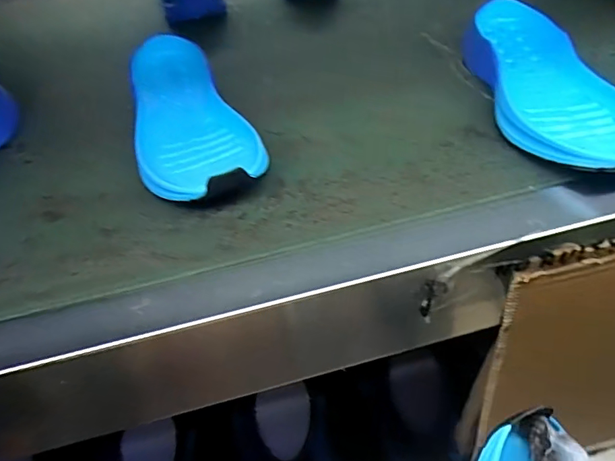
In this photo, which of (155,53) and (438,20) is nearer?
(155,53)

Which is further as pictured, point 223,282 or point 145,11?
point 145,11

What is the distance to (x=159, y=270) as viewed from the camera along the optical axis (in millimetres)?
323

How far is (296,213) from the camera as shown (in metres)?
0.35

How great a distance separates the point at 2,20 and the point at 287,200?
1.646ft

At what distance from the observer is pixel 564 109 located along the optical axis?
0.38 m

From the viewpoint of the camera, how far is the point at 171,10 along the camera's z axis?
1.996 feet

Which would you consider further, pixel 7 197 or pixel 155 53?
pixel 155 53

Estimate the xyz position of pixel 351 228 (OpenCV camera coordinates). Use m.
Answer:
(0.030, -0.001, 0.331)

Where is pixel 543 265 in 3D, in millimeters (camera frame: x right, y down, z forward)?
(158, 24, 326)

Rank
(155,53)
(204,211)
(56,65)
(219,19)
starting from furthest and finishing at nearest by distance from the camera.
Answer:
(219,19), (56,65), (155,53), (204,211)

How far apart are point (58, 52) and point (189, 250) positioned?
1.188 feet

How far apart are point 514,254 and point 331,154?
0.530 feet

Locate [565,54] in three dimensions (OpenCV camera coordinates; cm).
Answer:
(22.7, -15.5, 42.3)

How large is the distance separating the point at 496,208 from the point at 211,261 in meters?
0.20

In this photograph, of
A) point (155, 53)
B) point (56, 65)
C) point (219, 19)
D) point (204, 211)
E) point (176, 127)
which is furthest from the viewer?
point (219, 19)

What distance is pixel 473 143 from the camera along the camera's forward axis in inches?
15.20

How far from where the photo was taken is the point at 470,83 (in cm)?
44.8

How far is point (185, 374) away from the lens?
742 millimetres

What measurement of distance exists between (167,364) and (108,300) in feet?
1.53

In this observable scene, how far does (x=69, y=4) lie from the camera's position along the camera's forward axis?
653 millimetres

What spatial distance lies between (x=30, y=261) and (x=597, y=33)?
575 millimetres

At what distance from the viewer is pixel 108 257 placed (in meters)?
0.34
